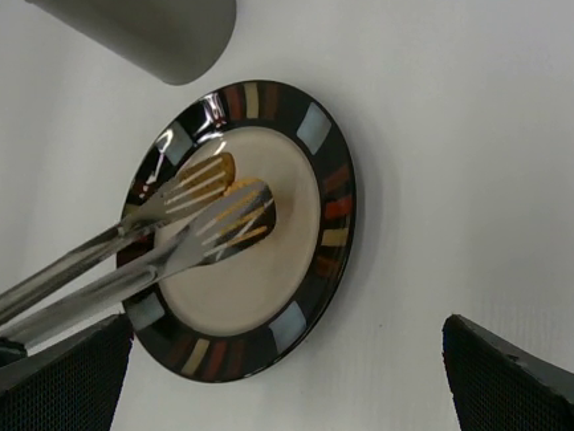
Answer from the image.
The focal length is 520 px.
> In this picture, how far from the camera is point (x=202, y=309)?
approximately 38.6 centimeters
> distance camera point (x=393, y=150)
approximately 34.1 centimeters
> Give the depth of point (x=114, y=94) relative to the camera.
approximately 54.2 centimeters
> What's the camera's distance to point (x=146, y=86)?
approximately 51.4 centimeters
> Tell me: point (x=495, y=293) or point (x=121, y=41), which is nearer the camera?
point (x=495, y=293)
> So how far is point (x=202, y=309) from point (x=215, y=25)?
approximately 23.9 centimeters
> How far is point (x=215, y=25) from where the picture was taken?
approximately 45.0 centimeters
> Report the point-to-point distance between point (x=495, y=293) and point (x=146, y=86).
approximately 38.0 centimeters
